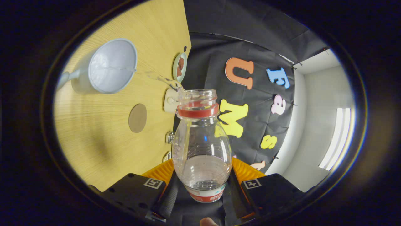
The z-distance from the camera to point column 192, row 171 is 8.5 cm.
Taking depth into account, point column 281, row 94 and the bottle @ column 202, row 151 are 132.0 cm apart.
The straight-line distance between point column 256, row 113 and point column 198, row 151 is 99.8 cm.
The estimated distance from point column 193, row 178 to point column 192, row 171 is 1.1 cm.
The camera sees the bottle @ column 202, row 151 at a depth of 8.5 cm.
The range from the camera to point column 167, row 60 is 39.4 cm.
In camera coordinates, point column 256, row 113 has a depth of 92.5 cm.
